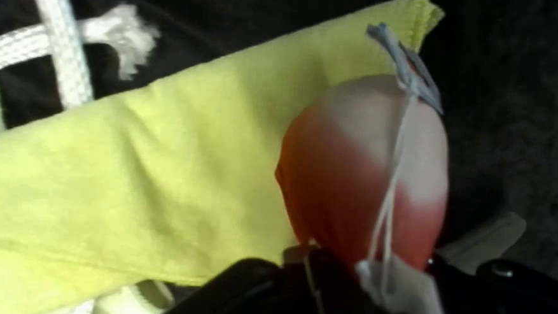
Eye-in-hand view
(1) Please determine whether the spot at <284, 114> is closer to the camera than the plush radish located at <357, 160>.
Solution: no
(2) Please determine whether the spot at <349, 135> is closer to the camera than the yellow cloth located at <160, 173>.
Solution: yes
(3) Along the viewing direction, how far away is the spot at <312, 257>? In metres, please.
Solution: approx. 0.127 m
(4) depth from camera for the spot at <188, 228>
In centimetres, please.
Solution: approx. 20.0 cm
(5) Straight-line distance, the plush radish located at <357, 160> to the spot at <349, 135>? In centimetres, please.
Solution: approx. 0.8 cm
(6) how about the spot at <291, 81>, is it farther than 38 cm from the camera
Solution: no
